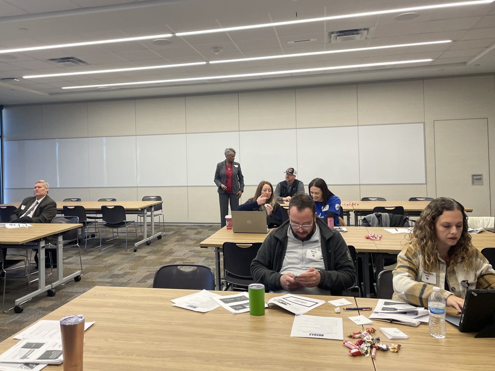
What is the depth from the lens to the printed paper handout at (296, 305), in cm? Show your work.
Edges: (267, 305), (325, 301)
True size across the line of sight: about 30.5 cm
Size in pixels = sqrt((325 - 267)^2 + (305 - 301)^2) = 58 px
Focal length: about 390 px
Distance = focal length * true size / size in pixels = 390 * 30.5 / 58 = 205.1 cm
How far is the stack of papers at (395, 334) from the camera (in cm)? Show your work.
Edges: (379, 328), (408, 337)
True size across the line of sight: about 12.7 cm
Size in pixels = sqrt((408 - 379)^2 + (337 - 328)^2) = 30 px
Distance = focal length * true size / size in pixels = 390 * 12.7 / 30 = 165.1 cm
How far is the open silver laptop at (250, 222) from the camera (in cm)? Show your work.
Edges: (232, 222), (266, 222)
True size across the line of sight: about 37.3 cm
Size in pixels = 266 - 232 = 34 px
Distance = focal length * true size / size in pixels = 390 * 37.3 / 34 = 427.9 cm
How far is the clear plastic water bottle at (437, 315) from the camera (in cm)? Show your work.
Edges: (436, 287), (437, 338)
True size across the line of sight: about 21.5 cm
Size in pixels = sqrt((437 - 436)^2 + (338 - 287)^2) = 51 px
Distance = focal length * true size / size in pixels = 390 * 21.5 / 51 = 164.4 cm
